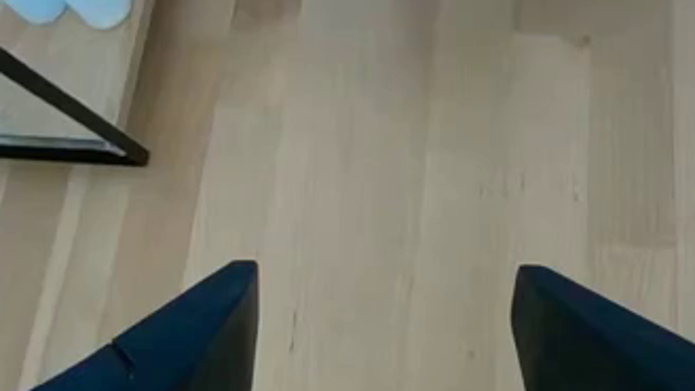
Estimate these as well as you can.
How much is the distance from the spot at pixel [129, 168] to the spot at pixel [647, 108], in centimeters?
32.5 cm.
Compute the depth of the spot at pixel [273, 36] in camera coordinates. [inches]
18.0 in.
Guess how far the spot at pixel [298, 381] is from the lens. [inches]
15.4 in.
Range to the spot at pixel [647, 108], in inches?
15.9 in.
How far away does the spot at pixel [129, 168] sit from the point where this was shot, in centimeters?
44.8 cm.
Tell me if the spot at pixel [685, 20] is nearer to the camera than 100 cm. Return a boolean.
True
